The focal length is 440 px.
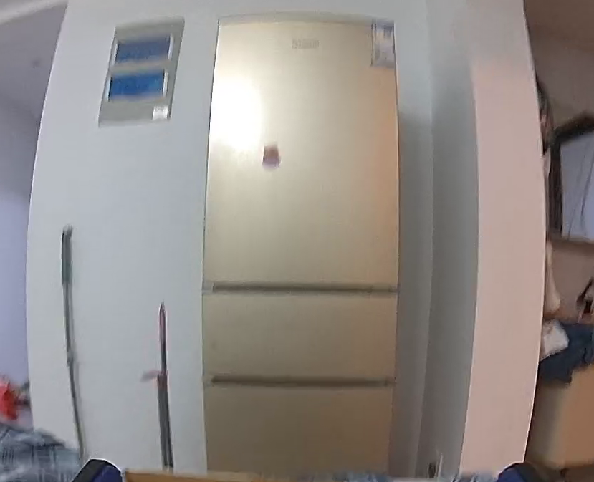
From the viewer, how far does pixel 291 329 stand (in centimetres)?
112.6

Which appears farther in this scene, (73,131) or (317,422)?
(73,131)

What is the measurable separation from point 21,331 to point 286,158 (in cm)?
308.2

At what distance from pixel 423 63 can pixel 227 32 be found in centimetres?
92.8

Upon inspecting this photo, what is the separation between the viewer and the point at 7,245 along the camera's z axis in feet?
9.80

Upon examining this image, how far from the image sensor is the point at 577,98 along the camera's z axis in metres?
1.71

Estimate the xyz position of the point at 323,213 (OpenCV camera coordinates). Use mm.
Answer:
(69, -72, 1158)

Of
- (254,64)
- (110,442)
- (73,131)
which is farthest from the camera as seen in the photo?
(73,131)

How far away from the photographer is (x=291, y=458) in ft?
3.57

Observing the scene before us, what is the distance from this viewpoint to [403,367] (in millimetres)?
1623

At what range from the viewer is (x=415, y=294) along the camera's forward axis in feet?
5.44

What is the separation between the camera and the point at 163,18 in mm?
1769

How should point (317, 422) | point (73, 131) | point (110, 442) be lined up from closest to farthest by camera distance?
1. point (317, 422)
2. point (110, 442)
3. point (73, 131)

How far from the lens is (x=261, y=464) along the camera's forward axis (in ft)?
3.57

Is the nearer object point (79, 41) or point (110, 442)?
point (110, 442)

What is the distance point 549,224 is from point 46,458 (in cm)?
195.5

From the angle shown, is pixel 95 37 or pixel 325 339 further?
pixel 95 37

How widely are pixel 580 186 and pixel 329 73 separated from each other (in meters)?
1.36

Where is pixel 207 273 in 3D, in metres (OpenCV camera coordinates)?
(-0.235, 0.081, 1.145)

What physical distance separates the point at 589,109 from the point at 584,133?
12.8 centimetres

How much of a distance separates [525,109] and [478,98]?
6.56 inches

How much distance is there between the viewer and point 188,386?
1.61 meters

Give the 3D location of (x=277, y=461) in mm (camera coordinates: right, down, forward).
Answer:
(-55, 594, 1088)
